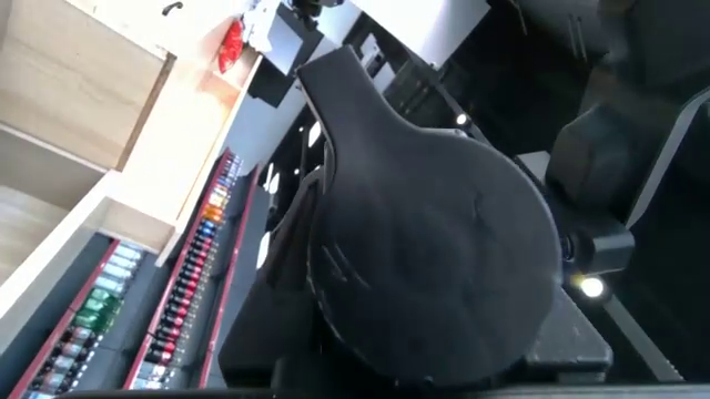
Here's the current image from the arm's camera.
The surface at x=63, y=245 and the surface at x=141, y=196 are 17.9 inches apart.
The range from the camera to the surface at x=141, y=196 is 41.6 inches.
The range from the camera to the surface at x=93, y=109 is 29.3 inches.
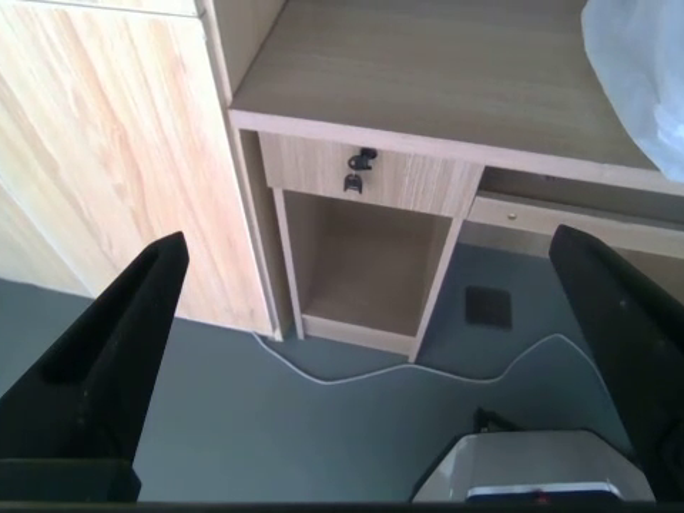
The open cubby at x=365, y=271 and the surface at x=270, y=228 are 14.3 inches apart.
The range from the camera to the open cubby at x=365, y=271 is 44.4 inches.
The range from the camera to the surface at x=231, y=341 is 45.5 inches.
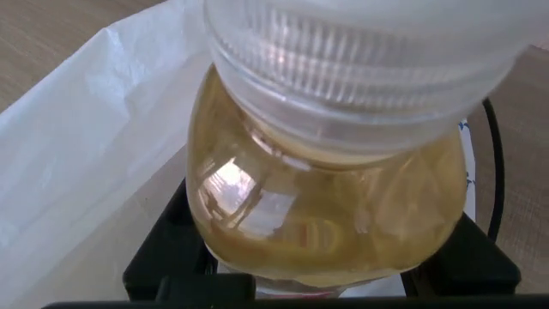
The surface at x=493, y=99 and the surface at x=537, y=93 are 1.8 inches apart.
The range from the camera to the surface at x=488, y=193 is 8.0 inches.
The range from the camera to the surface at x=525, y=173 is 8.4 inches.
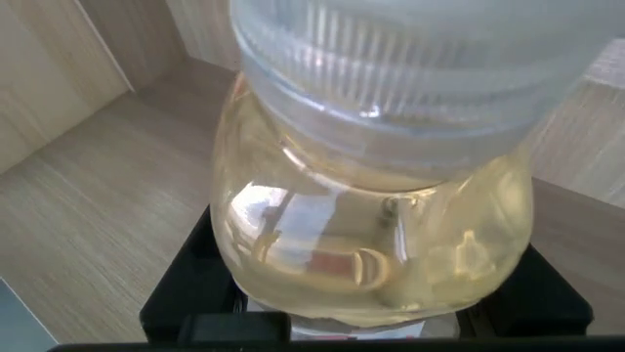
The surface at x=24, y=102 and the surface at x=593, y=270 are 31.8 inches apart.
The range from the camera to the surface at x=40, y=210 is 17.7 inches.
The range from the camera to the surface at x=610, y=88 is 11.8 inches.
